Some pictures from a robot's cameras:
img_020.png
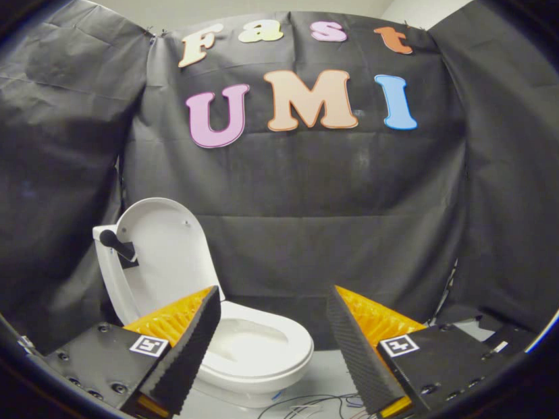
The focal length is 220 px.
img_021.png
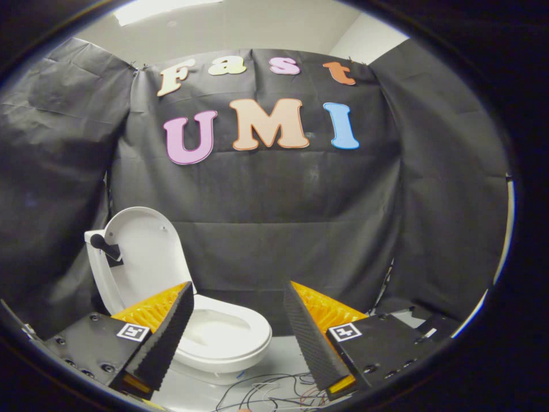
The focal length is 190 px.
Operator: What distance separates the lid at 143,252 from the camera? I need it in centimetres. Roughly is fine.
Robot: I'd say 49 centimeters.
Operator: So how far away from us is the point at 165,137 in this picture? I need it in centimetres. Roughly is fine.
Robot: Depth: 80 centimeters.
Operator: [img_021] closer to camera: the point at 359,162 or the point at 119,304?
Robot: That would be the point at 119,304.
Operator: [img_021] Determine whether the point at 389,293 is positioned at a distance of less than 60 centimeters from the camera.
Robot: no
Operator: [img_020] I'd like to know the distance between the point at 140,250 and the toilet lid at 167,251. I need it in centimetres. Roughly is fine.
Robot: Roughly 10 centimeters in a straight line.
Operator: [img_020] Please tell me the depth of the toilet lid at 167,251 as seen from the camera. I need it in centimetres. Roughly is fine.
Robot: I'd say 58 centimeters.
